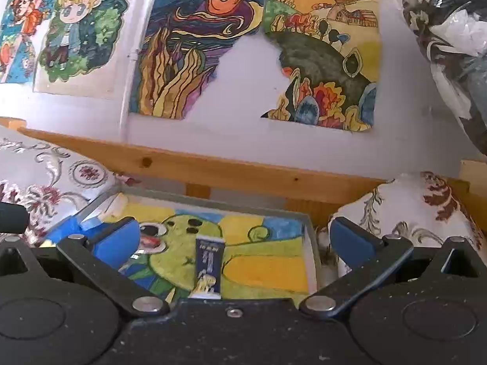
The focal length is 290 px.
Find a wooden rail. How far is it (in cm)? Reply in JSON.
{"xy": [231, 171], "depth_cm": 53.8}
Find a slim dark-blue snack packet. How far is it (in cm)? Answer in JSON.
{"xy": [208, 264], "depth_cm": 36.0}
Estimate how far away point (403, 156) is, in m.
0.57
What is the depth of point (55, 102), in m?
0.64
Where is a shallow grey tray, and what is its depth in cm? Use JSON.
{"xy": [312, 243], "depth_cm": 40.7}
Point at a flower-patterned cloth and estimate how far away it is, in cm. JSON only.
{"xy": [16, 169], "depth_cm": 38.7}
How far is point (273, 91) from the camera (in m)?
0.59
